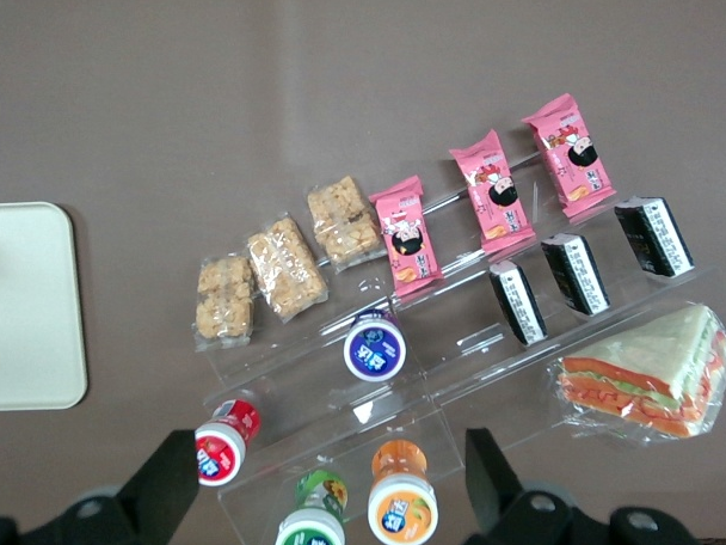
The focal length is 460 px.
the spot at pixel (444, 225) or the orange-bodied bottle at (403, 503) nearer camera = orange-bodied bottle at (403, 503)
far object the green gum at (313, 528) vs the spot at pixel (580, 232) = spot at pixel (580, 232)
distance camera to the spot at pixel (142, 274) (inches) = 23.1
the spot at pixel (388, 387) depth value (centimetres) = 58.2
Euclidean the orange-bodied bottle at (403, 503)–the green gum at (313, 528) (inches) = 2.9
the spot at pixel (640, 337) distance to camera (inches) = 15.4
